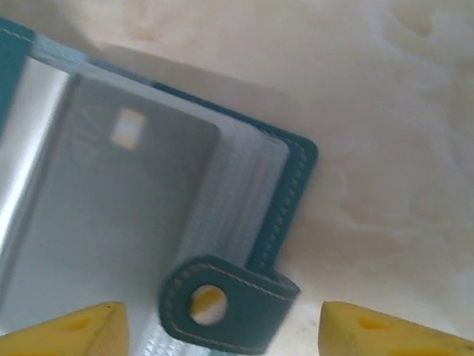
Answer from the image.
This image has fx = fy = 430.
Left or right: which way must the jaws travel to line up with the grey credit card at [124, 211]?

My answer: left.

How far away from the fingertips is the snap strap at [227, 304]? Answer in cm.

2.6 cm in a straight line.

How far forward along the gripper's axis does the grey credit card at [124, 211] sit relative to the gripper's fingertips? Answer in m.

I'd say 0.045 m.

